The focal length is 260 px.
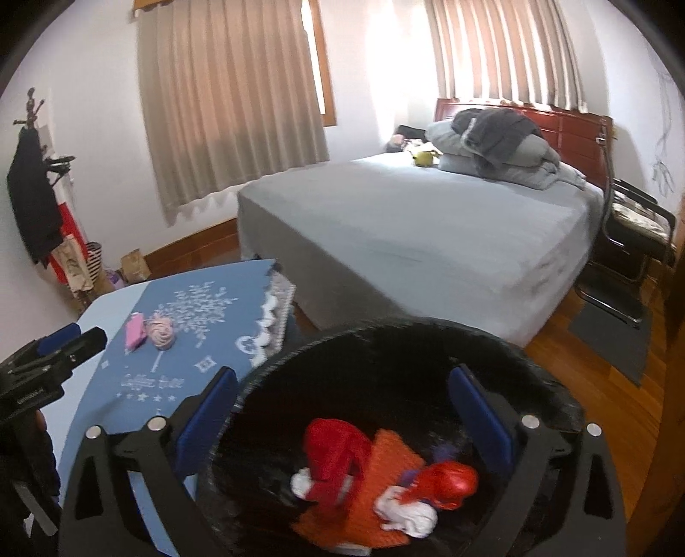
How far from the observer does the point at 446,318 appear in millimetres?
408

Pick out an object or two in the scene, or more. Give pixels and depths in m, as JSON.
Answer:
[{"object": "grey-sheeted bed", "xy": [428, 223], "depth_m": 0.653}, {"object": "black-lined trash bin", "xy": [552, 394], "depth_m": 0.169}]

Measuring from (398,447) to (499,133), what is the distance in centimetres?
131.1

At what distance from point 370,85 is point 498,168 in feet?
6.667

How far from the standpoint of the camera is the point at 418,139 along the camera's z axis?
7.644ft

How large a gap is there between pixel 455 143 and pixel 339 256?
1.108 metres

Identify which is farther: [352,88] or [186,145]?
[352,88]

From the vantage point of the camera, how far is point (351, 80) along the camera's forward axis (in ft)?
6.705

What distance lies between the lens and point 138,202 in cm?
155.5

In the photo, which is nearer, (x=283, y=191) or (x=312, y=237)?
(x=312, y=237)

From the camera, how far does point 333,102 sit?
6.804ft

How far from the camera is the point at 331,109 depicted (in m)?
2.101

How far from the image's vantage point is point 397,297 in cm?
47.1

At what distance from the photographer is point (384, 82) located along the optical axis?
222.0cm

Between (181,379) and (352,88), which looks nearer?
(181,379)

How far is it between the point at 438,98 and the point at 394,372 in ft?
9.324

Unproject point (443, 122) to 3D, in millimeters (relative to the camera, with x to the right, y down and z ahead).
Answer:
(588, -996, 1235)

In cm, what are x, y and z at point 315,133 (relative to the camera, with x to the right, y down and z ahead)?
(-25.6, -141.5, 204.6)
